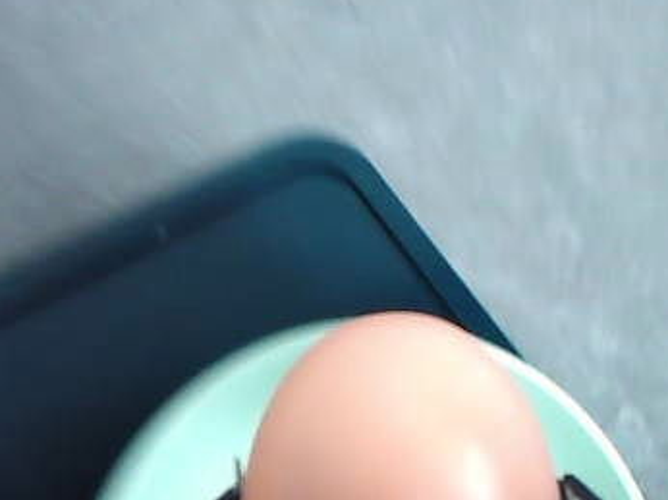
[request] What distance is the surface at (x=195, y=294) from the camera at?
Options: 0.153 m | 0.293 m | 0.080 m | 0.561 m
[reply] 0.293 m
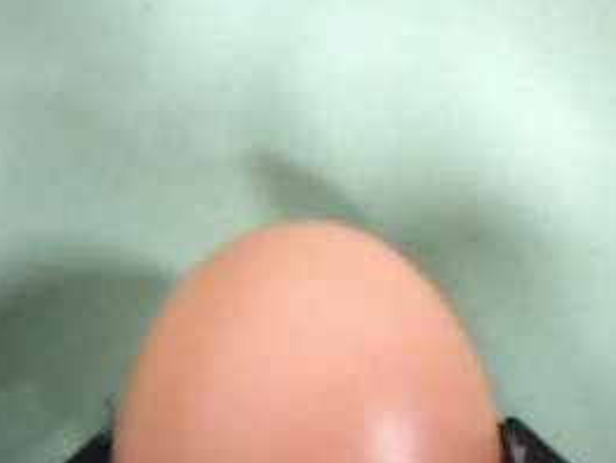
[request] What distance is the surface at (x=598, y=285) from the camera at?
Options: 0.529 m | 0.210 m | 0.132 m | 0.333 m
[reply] 0.132 m
